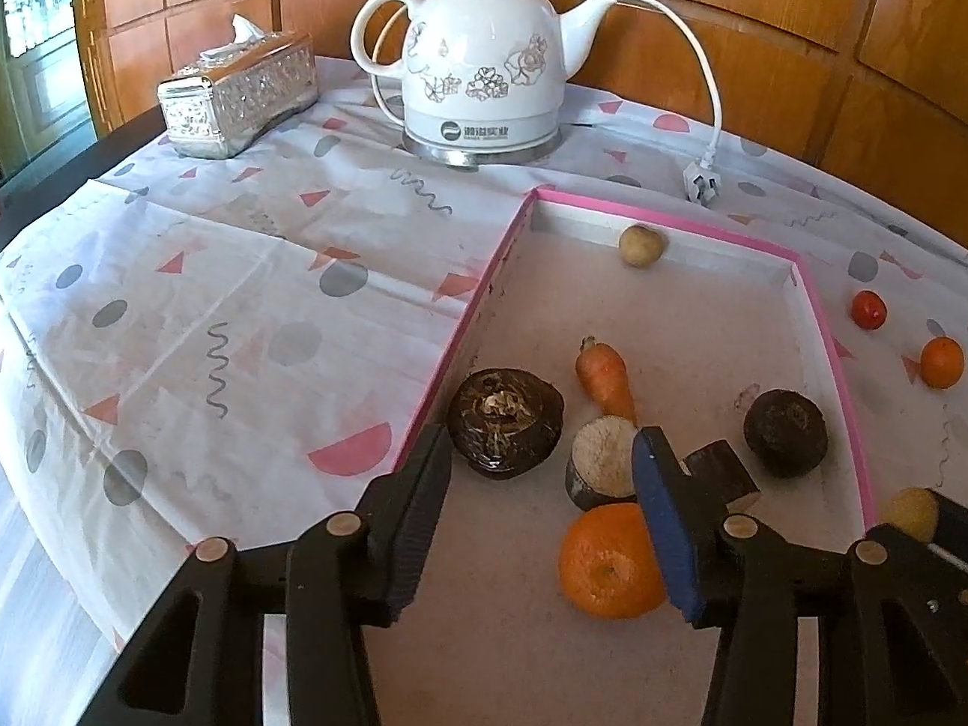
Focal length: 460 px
If the robot pushed the small orange at pixel (x=611, y=578) sideways toward the small red fruit at pixel (x=870, y=310), would it push to the right or left, as seen by the camera? -> Right
Explaining to a person looking back at the camera: is the carrot on their left or right relative to the small red fruit at pixel (x=870, y=310)? -> Right
If a radar at the camera scanned the scene, which of the small orange at pixel (x=611, y=578) or the carrot would give the shorter echo delay? -> The small orange
If this photo were converted to a disparity image with closer points shown lighter, which would be lighter, the small red fruit at pixel (x=870, y=310) or the dark wrinkled fruit at pixel (x=503, y=415)? -> The dark wrinkled fruit
